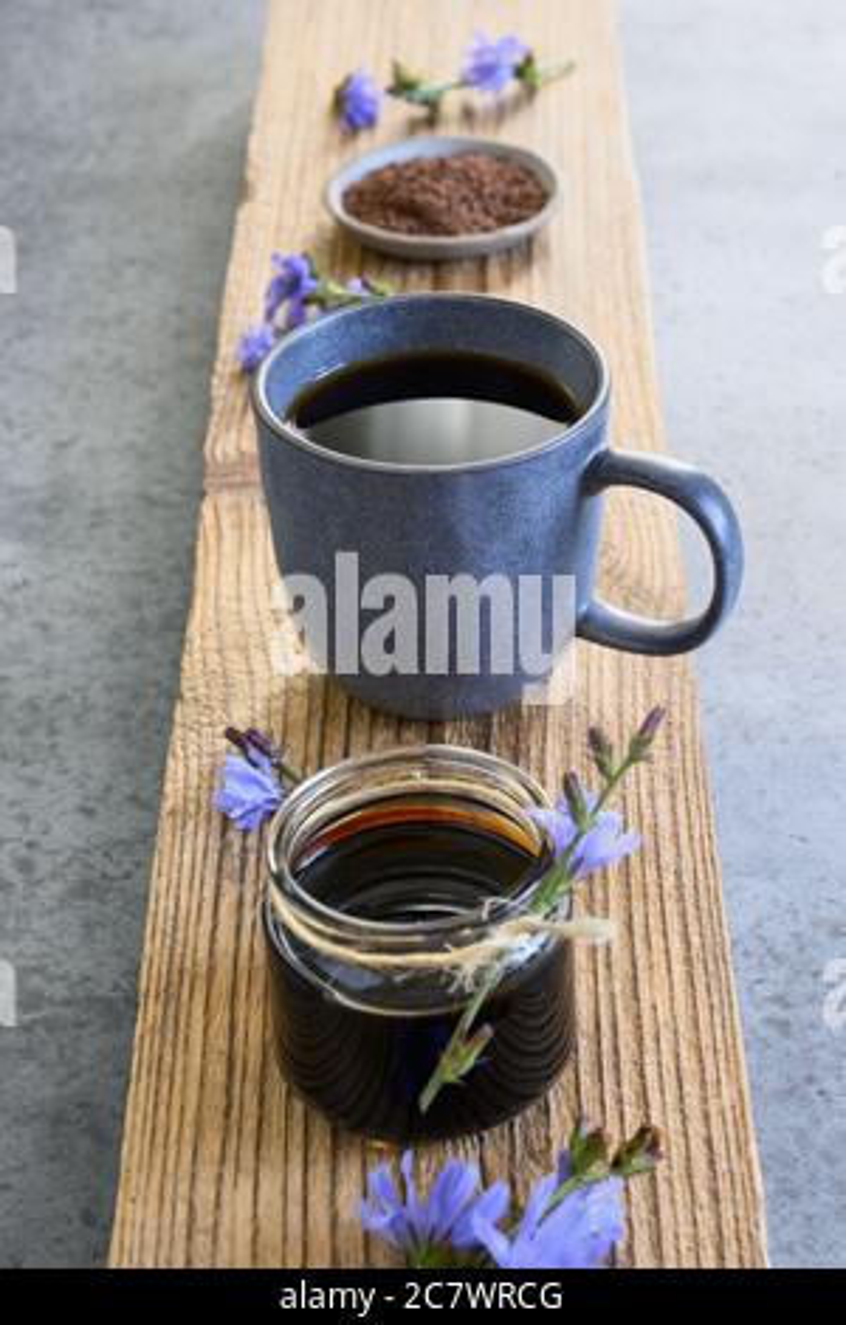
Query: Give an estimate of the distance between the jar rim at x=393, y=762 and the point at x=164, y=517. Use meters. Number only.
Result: 0.563
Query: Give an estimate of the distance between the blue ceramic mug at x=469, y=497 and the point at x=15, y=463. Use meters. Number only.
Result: 0.591
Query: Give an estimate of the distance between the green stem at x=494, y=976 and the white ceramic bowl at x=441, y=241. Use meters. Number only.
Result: 0.436
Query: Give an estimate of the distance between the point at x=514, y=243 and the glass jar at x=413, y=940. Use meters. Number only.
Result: 0.455
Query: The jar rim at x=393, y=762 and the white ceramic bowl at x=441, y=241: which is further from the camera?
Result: white ceramic bowl
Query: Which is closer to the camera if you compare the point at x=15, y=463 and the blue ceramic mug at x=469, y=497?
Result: blue ceramic mug at x=469, y=497
